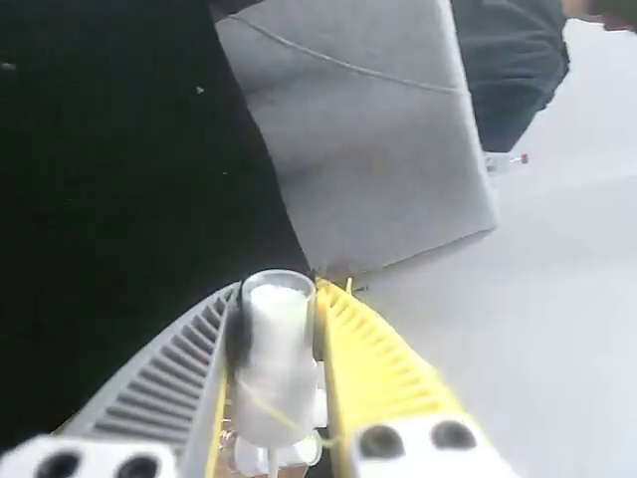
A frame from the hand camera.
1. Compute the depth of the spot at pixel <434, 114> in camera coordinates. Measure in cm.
50.8 cm
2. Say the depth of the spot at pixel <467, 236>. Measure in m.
0.577 m
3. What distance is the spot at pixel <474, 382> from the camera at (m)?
1.186 m
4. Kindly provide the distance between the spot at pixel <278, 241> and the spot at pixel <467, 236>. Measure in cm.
24.8 cm
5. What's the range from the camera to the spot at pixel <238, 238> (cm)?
44.7 cm
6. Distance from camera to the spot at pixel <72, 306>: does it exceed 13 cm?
yep
